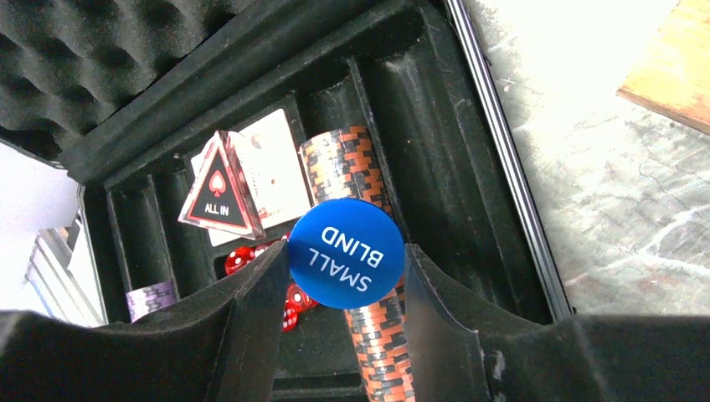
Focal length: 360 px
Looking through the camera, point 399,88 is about 20 cm away.
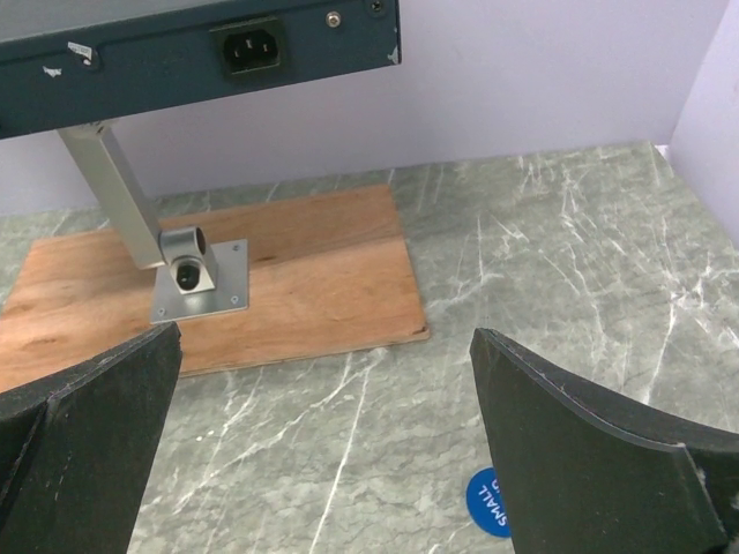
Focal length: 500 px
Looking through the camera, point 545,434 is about 10 cm away.
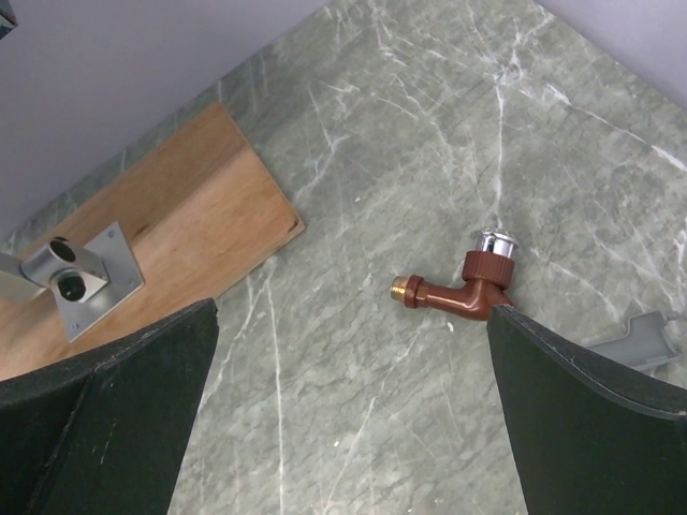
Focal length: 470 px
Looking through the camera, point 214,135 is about 54 cm away.
